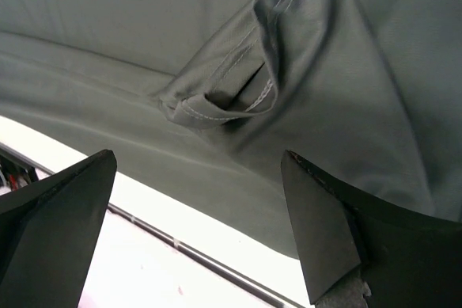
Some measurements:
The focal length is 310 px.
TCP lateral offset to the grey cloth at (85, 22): left: 100 mm
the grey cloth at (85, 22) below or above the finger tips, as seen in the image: above
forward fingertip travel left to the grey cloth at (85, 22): 146 mm
